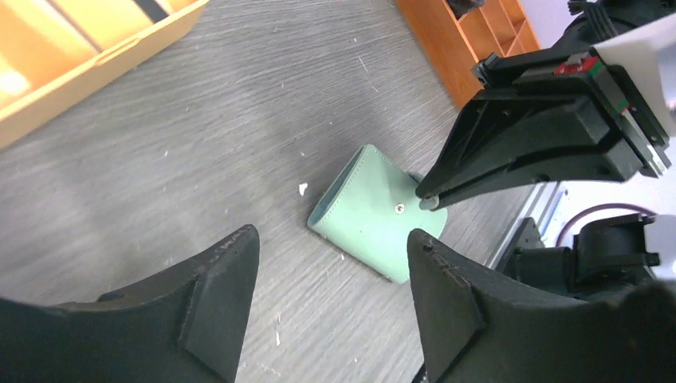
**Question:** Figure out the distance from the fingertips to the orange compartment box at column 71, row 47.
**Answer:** 16.0 centimetres.

